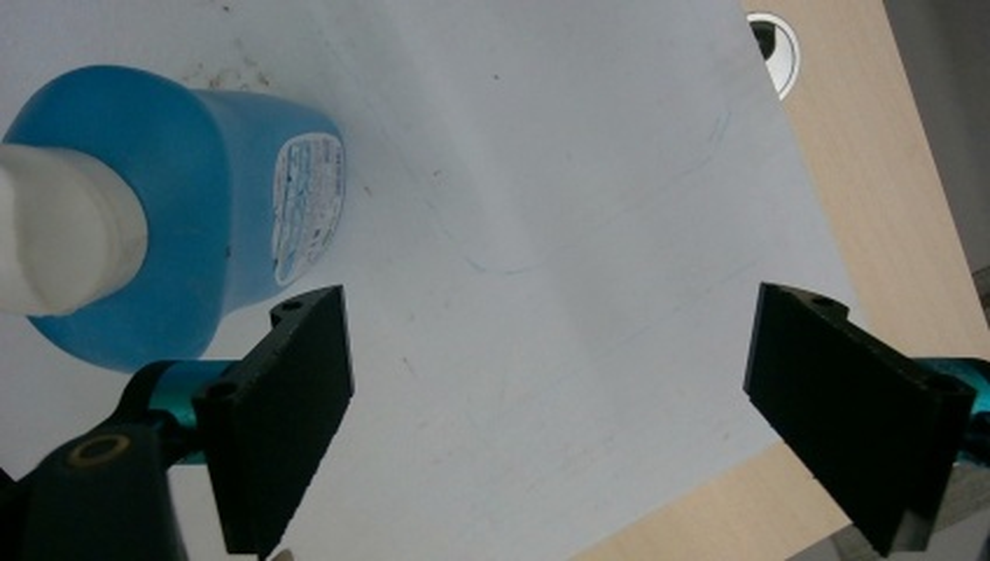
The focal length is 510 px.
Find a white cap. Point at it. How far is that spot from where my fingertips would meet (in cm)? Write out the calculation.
Where the fingertips would meet: pixel (534, 309), depth ≈ 11.2 cm
White cap: pixel (73, 227), depth ≈ 9.8 cm
Ahead = object depth - fingertip depth = 9.8 - 11.2 = -1.4 cm
Right of the fingertips ≈ -9.1 cm
Down from the fingertips ≈ -1.7 cm
Total distance = √(ahead² + right² + down²) = √((-1.4)² + (-9.1)² + (-1.7)²) = 9.4 cm
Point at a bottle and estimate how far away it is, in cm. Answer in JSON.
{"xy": [173, 183], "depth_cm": 12.0}
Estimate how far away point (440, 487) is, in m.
0.332
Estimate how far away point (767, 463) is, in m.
0.356
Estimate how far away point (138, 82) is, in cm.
12.0
